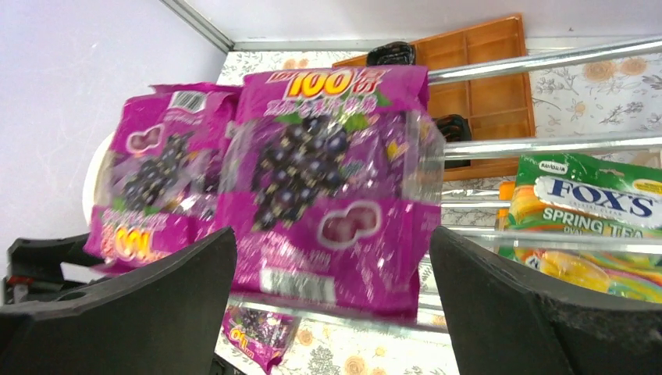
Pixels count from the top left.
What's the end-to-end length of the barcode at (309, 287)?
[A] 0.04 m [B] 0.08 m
A
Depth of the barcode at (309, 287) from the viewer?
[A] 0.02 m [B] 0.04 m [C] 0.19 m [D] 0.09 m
C
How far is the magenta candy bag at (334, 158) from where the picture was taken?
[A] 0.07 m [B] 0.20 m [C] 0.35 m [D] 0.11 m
B
